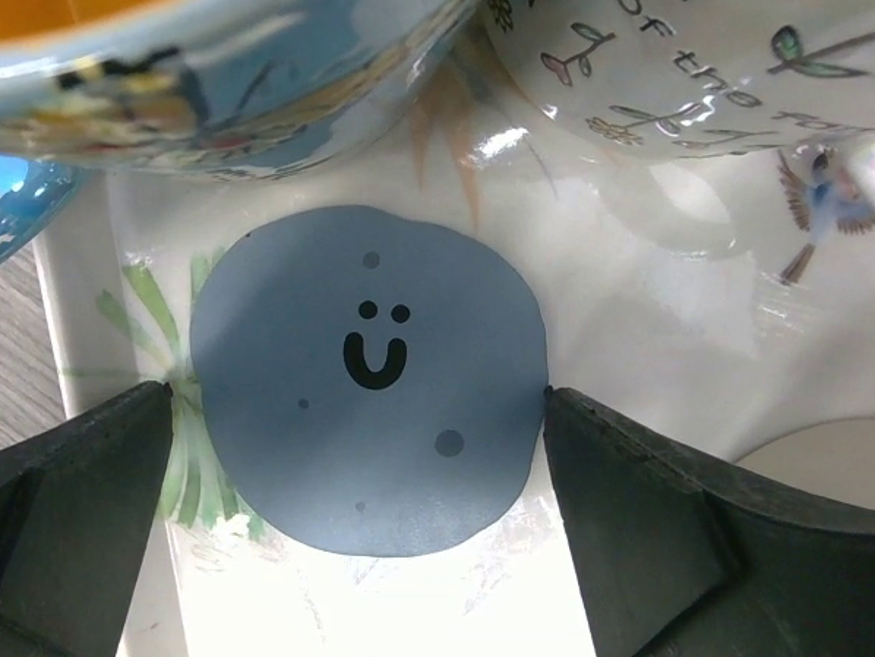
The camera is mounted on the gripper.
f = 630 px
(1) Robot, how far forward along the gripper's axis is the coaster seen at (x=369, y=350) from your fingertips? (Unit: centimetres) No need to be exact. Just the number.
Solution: 1
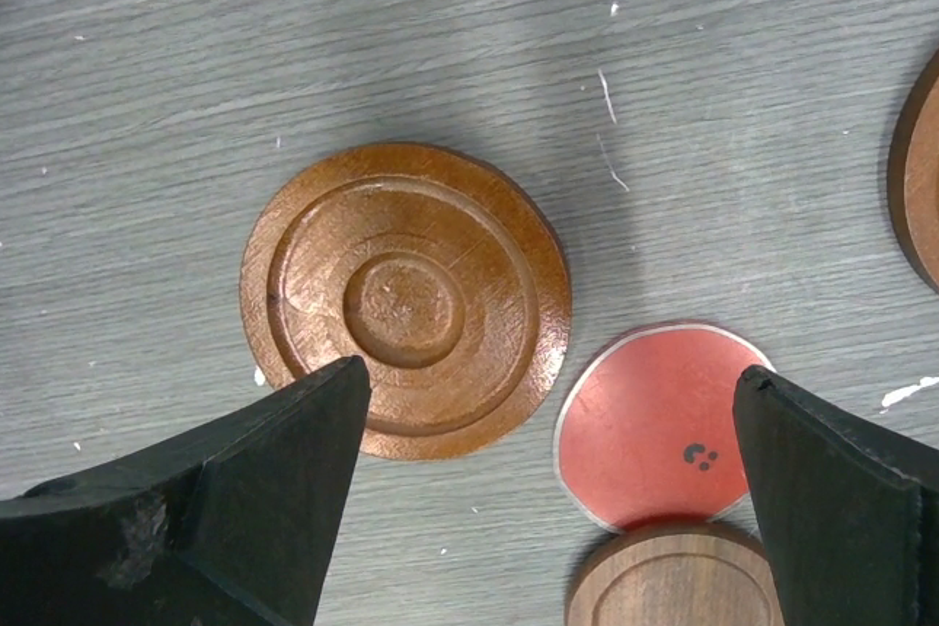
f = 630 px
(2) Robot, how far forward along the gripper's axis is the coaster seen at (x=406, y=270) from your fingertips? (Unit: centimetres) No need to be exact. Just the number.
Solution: 6
